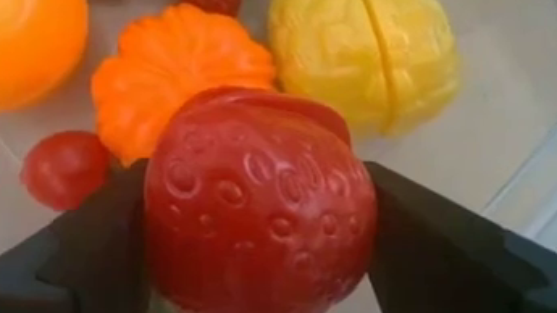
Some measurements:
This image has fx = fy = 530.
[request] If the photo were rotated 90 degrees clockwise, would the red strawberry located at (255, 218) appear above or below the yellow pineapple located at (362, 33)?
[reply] above
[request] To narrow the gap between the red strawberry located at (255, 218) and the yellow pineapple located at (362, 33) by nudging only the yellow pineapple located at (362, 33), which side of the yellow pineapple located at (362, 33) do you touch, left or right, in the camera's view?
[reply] right
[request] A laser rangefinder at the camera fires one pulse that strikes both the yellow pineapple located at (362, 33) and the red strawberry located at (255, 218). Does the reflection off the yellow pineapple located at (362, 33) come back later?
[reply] yes
